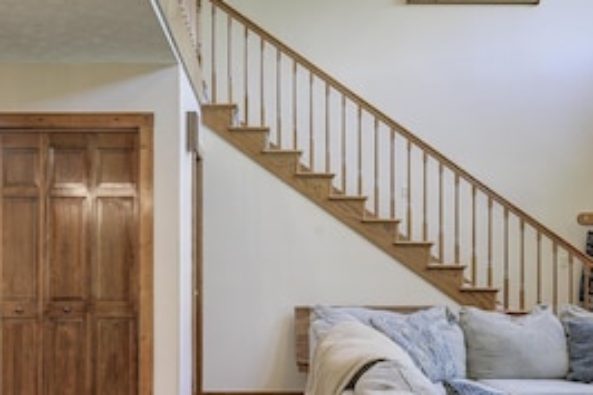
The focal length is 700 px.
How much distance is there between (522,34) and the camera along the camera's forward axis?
7069 mm

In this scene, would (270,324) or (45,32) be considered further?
(270,324)

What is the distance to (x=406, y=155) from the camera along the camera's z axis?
661 cm

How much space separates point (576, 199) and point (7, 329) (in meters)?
5.33

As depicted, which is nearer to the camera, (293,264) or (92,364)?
(92,364)

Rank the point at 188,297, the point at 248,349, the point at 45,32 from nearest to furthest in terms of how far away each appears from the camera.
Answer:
the point at 45,32 < the point at 188,297 < the point at 248,349

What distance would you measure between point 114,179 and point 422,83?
141 inches

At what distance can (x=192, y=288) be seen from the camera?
5.28 m

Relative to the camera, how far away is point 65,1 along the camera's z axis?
3455 mm

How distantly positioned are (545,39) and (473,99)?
0.92 meters

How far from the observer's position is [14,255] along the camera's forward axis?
14.7ft

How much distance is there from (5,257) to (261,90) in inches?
117

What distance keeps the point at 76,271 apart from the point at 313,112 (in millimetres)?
3002

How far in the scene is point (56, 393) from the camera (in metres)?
4.40

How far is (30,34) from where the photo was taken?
396 cm

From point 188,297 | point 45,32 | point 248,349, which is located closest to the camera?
point 45,32

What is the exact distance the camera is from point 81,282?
4484 mm

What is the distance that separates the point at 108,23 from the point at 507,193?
4459 mm

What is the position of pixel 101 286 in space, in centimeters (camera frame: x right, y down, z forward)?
(-128, 59, 449)

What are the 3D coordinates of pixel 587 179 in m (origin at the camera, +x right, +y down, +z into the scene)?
(2.85, -0.16, 6.98)

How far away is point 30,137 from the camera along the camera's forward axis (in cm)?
454

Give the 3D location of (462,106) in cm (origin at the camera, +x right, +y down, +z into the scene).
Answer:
(162, -88, 698)
